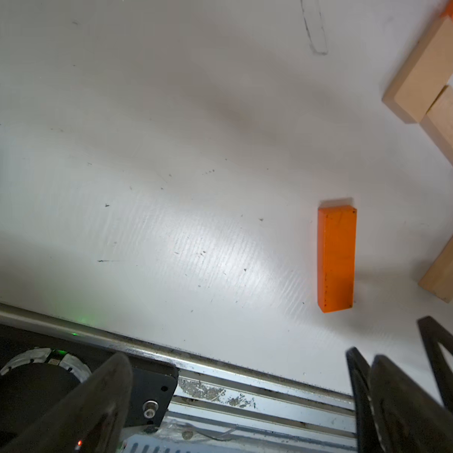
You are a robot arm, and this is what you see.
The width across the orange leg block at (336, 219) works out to 1.3 in.
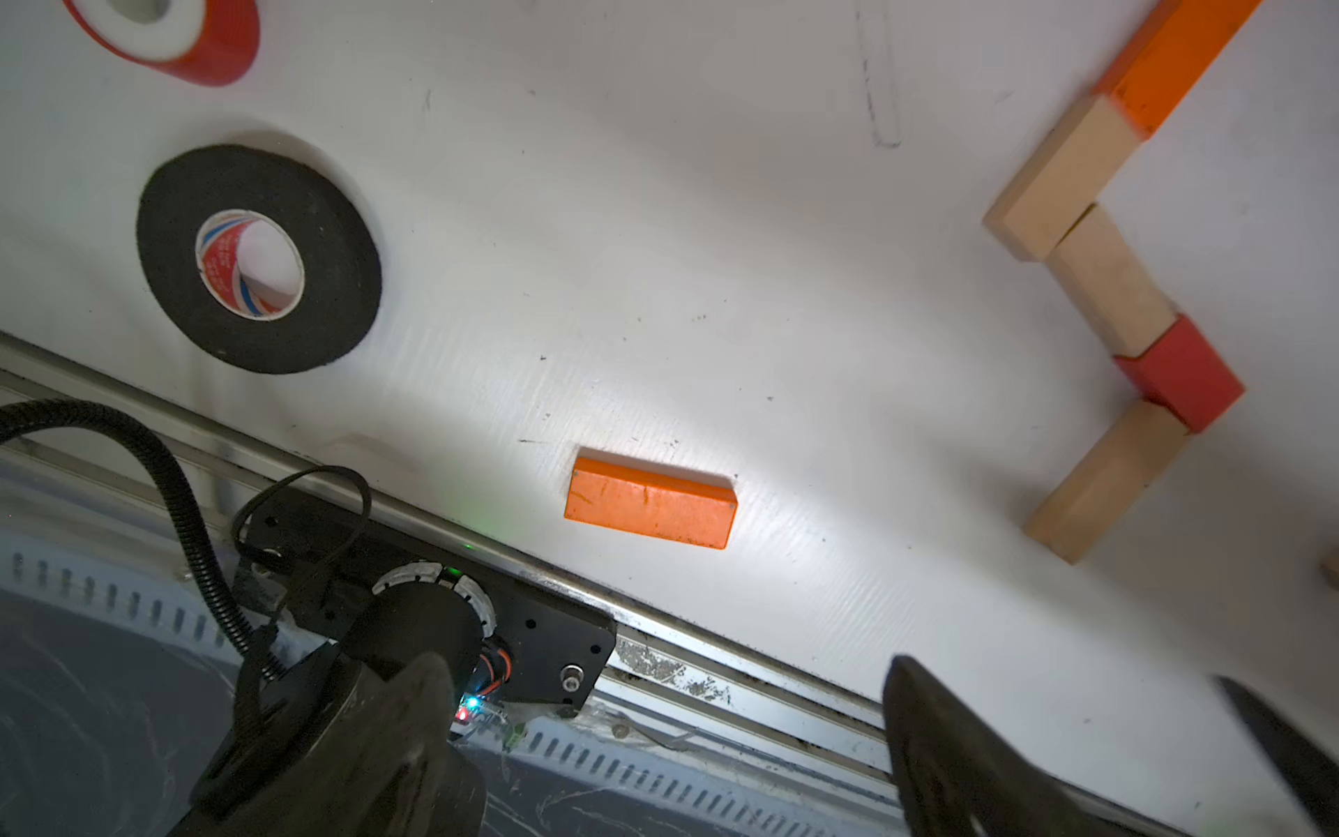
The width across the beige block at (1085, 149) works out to 1.3 in.
